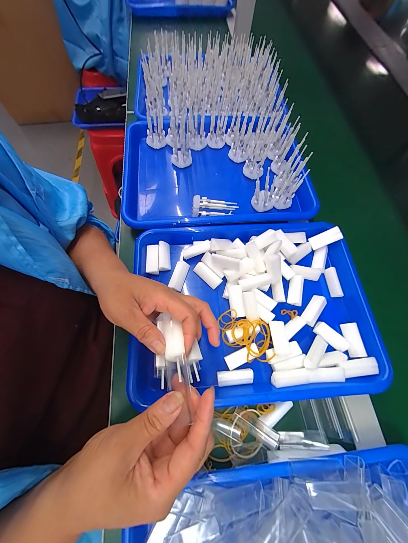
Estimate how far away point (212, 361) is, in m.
0.273
